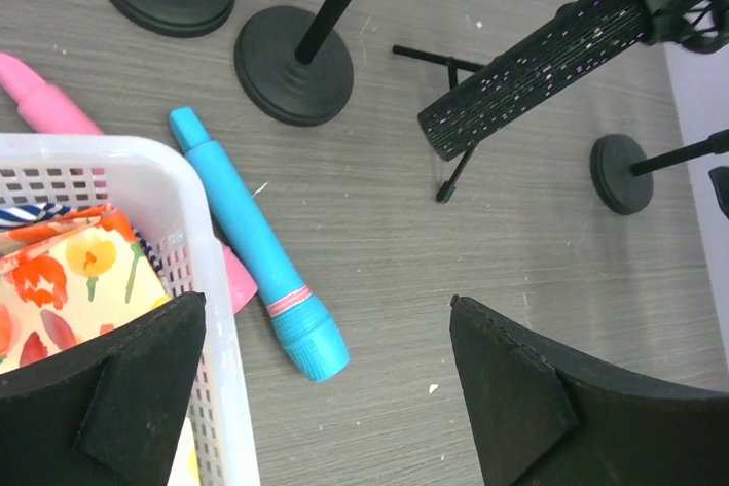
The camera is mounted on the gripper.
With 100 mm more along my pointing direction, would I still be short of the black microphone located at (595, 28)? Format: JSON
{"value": true}
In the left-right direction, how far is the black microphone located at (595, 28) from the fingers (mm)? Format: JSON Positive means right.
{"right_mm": 146}
